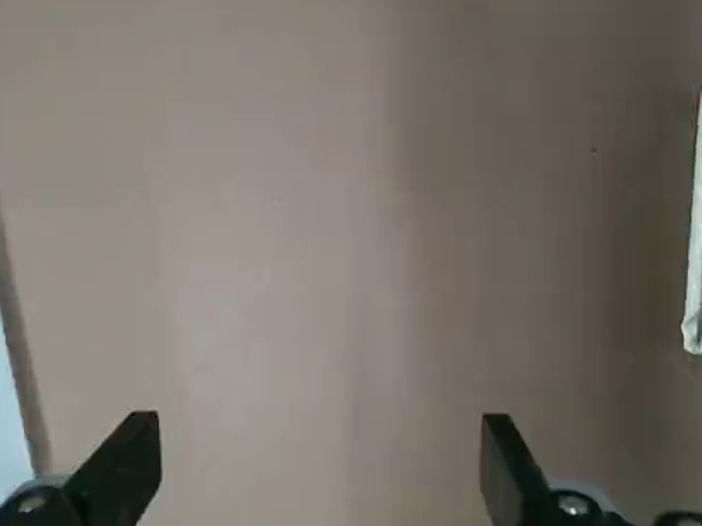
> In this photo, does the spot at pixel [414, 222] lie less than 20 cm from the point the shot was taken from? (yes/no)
No.
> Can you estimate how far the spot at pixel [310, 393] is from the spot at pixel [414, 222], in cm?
Straight line: 20.0 cm.
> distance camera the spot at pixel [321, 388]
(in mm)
It's about 555 mm away.
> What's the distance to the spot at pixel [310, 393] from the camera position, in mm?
Somewhere near 555 mm.
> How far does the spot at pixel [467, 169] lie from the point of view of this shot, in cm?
It's about 51.7 cm away.
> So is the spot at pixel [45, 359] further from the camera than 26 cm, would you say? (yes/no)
Yes.
